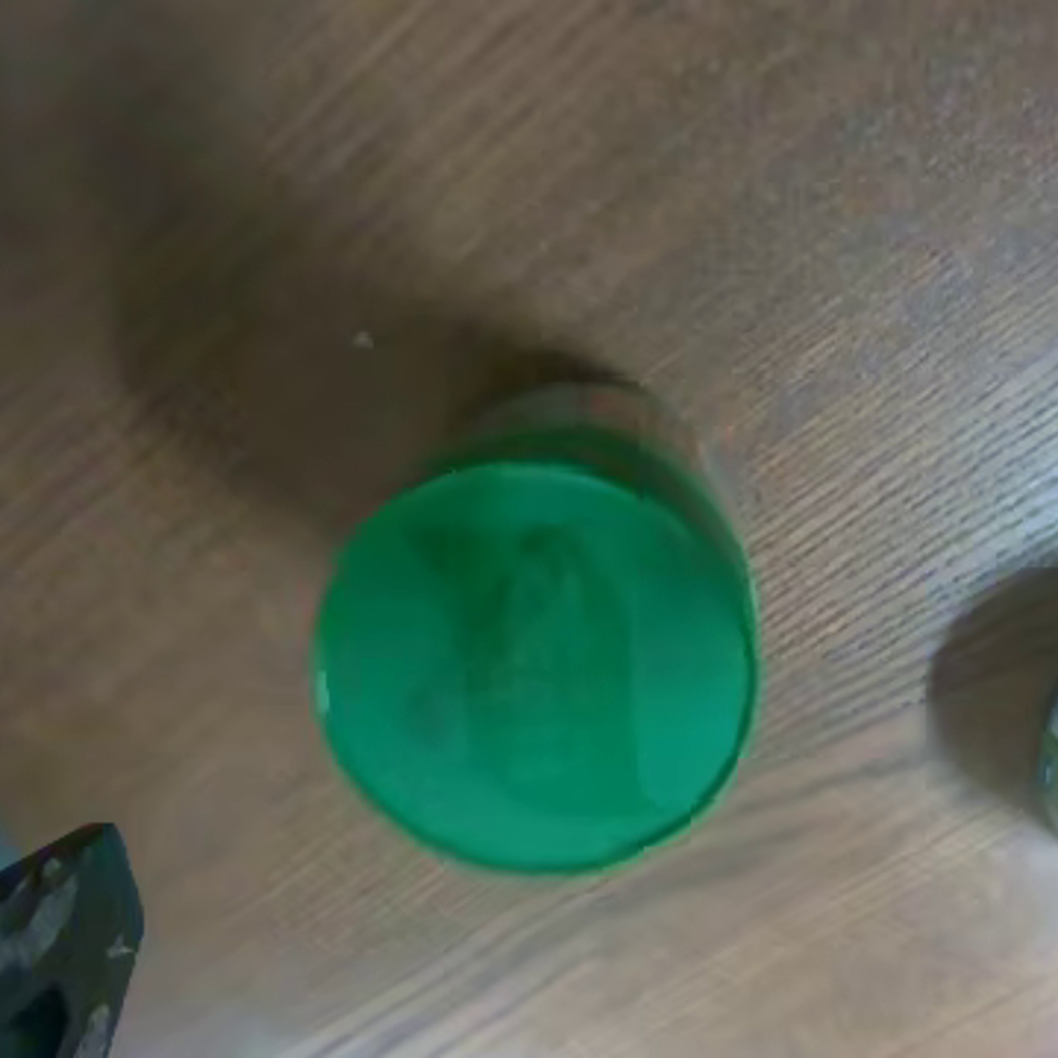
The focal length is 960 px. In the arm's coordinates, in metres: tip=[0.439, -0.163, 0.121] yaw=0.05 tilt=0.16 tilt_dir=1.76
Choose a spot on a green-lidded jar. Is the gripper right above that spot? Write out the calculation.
Green-lidded jar: at (536, 621)
Going straight down, the gripper lands at: (643, 687)
Gap right in the image ≈ -0.016 m
Gap up in the image ≈ 0.010 m
Image right, in the arm's axes = (cos(yaw), sin(yaw)) = (cos(0.05), sin(0.05)) = (0.999, 0.050)
Image up, in the arm's axes = (-sin(yaw), cos(yaw)) = (-0.050, 0.999)
Move = gap right · image right + gap up · image up = -0.016 · (0.999, 0.050) + 0.010 · (-0.050, 0.999) = (-0.016, 0.009) m
Goal = tip + move = (0.439, -0.163) + (-0.016, 0.009) = (0.423, -0.154) m
Distance to move = √((-0.016)² + 0.009²) = 0.018 m
Lined up (within 0.02 m)? 0.018 < 0.02, so yes
